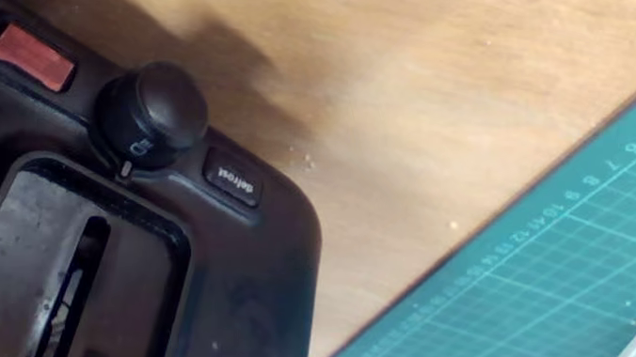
depth reading for the spot at (477, 256)	15.8 in
the spot at (448, 50) depth (from camera)	11.2 in
Distance (the spot at (550, 241), the spot at (476, 332))	4.5 in
farther from viewpoint the spot at (550, 241) vs the spot at (238, 199)	the spot at (550, 241)
viewer distance to the spot at (587, 145)	12.5 in
